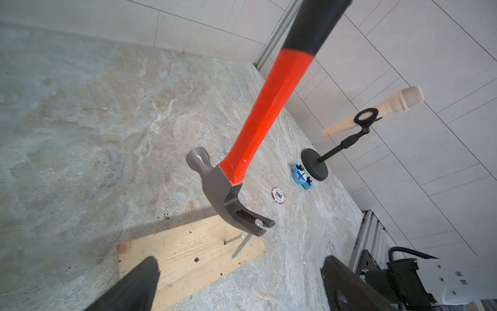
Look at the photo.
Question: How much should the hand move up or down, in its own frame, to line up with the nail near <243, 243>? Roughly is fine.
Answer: The gripper should go 12cm down.

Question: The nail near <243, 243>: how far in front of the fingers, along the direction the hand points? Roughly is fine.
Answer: The nail near <243, 243>: 11cm.

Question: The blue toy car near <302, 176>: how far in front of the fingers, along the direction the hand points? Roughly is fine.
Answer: The blue toy car near <302, 176>: 35cm.

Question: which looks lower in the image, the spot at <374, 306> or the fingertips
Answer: The spot at <374, 306> is lower in the image.

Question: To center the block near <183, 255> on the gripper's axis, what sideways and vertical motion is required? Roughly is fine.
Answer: You'd move 7cm to the left and 11cm down.

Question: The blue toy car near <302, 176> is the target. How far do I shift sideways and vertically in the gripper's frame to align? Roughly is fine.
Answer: You'd move 17cm to the right and 16cm down.

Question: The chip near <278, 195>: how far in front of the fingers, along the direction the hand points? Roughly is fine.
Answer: The chip near <278, 195>: 27cm.

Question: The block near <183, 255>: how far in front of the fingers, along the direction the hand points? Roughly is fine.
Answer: The block near <183, 255>: 8cm.

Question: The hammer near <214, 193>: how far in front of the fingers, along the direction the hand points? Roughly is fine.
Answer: The hammer near <214, 193>: 6cm.

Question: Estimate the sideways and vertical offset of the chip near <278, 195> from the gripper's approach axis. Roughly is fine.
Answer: Go 9cm to the right and 17cm down.

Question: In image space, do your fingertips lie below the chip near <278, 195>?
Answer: Yes.

